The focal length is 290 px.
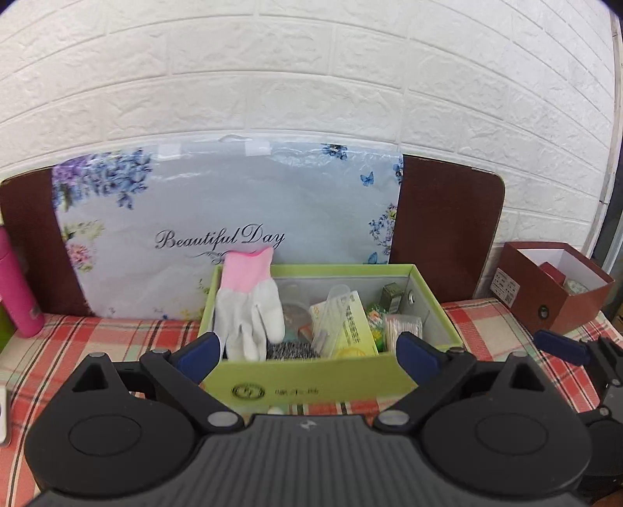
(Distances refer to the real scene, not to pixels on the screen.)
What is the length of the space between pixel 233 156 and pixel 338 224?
161mm

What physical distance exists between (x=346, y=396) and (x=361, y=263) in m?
0.192

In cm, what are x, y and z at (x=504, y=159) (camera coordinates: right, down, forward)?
(33.8, -17.9, 39.0)

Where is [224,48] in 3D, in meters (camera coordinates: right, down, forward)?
(-0.099, -0.255, 0.263)

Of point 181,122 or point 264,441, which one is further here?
point 181,122

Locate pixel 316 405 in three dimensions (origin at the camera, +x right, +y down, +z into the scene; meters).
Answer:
(0.011, 0.163, 0.305)

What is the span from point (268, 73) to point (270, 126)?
6.9cm

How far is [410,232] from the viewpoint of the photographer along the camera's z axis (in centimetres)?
40.7

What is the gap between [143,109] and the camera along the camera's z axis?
0.281 m

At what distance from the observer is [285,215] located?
36.2 centimetres

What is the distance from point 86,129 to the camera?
0.892 ft

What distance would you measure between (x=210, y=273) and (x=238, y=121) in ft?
0.677

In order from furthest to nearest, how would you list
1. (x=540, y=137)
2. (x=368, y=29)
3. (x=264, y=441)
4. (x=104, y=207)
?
(x=540, y=137) → (x=104, y=207) → (x=368, y=29) → (x=264, y=441)

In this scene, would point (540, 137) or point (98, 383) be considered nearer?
point (98, 383)

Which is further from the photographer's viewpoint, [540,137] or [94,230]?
[540,137]

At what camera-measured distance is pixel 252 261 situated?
1.212 feet

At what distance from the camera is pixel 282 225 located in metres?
0.368

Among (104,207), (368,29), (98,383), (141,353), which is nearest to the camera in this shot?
(98,383)

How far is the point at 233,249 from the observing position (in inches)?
14.73

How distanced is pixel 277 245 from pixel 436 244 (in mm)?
247

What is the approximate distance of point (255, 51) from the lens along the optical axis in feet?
0.894

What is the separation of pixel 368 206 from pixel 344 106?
0.445ft

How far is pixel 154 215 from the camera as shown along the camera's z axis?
0.329m
